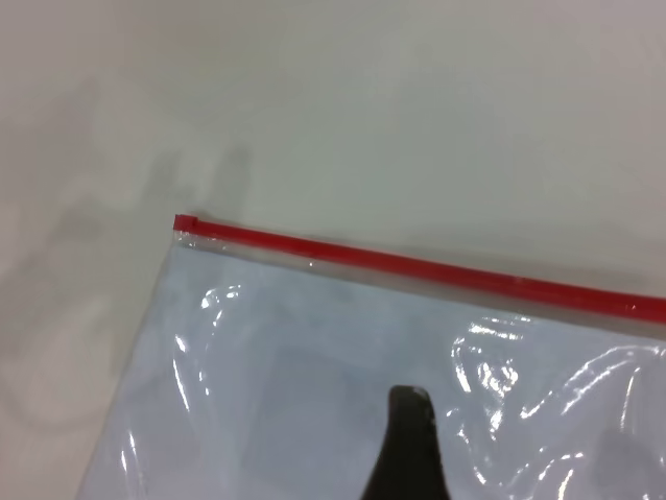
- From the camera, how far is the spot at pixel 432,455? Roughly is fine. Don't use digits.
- Ten centimetres
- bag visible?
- Yes
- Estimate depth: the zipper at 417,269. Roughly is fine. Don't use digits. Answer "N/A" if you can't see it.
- Thirty centimetres
